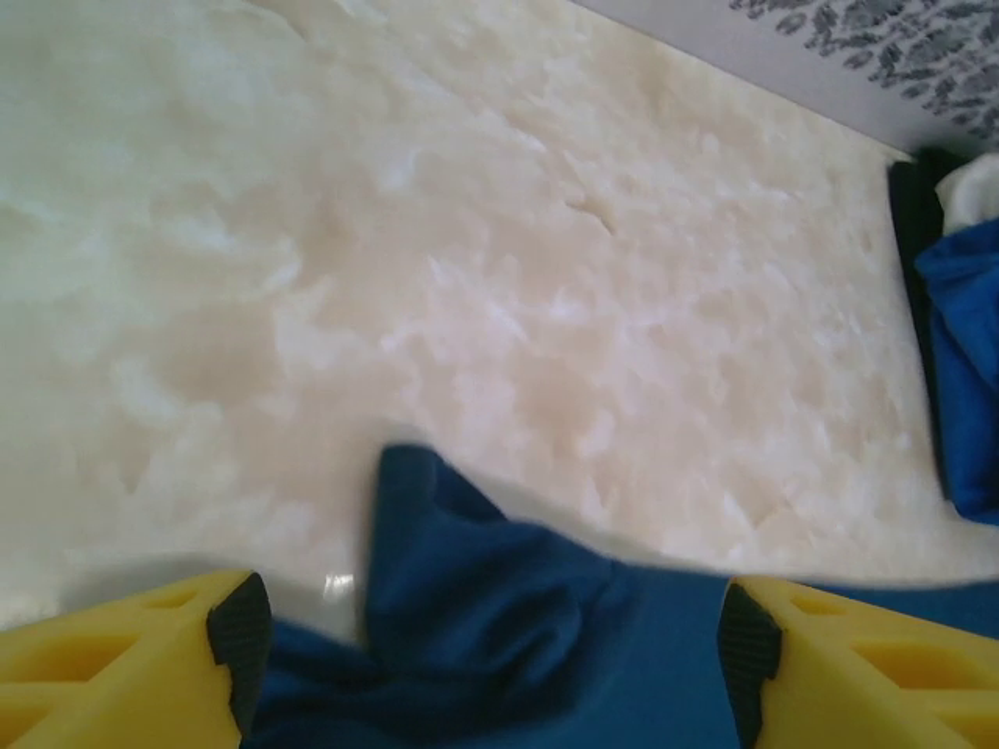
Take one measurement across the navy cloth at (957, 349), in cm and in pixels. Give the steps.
Physical size ~ 17.5 cm
Edge pixels: (957, 233), (957, 509)
Size in pixels = 509 - 233 = 276 px
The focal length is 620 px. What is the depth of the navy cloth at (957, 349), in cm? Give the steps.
Distance from the camera = focal length * physical size / size in pixels = 620 * 17.5 / 276 = 39.3 cm
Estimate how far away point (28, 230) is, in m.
0.182
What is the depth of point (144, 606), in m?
0.078
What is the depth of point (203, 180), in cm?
20.8
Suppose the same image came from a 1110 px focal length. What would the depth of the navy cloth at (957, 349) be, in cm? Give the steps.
Distance from the camera = focal length * physical size / size in pixels = 1110 * 17.5 / 276 = 70.4 cm
